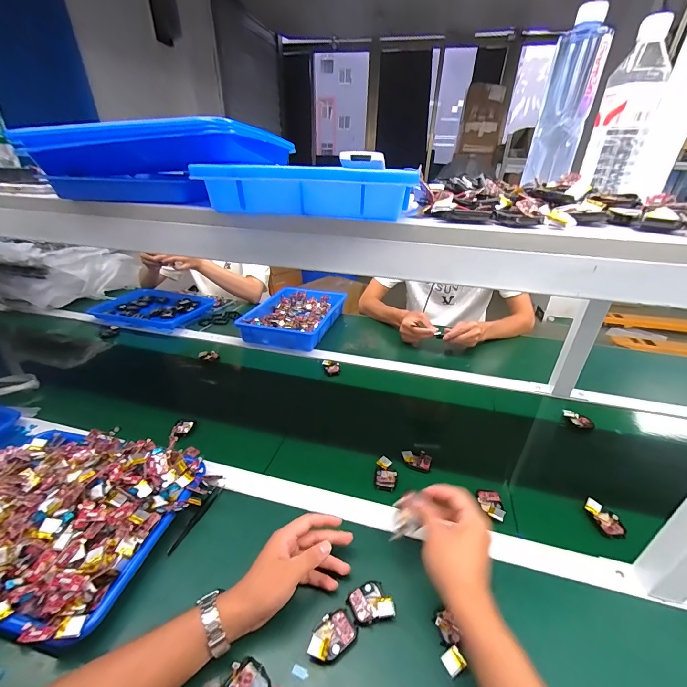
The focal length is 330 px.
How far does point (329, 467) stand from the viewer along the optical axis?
0.645 m

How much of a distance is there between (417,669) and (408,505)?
158 millimetres

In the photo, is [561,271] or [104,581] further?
[104,581]

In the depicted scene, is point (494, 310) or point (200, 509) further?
point (494, 310)

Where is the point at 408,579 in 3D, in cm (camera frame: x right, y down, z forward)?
(8.3, 29.7, 40.5)

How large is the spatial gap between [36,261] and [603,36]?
4.625ft

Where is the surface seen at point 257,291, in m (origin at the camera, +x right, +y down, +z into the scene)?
(-0.308, -0.183, 1.199)

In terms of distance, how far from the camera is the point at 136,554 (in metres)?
0.409

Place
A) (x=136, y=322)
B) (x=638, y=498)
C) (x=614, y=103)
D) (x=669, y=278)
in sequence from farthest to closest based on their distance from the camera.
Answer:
(x=136, y=322) → (x=638, y=498) → (x=614, y=103) → (x=669, y=278)

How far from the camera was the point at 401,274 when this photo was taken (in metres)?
0.358

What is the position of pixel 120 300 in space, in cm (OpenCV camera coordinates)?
(-75.8, -14.6, 114.4)

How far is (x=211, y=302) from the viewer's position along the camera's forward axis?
1.128 m

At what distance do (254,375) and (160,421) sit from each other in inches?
15.52

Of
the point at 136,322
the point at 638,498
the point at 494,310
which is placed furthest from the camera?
the point at 494,310

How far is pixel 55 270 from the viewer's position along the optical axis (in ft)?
3.501

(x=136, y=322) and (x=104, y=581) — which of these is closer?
(x=104, y=581)

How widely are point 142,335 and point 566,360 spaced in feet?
3.810

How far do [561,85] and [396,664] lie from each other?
0.728m

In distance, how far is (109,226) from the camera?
62.8 cm

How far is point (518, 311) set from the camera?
1.024m

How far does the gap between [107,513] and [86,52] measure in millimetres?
2250

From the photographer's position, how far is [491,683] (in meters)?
0.281

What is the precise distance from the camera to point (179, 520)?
46.4 centimetres
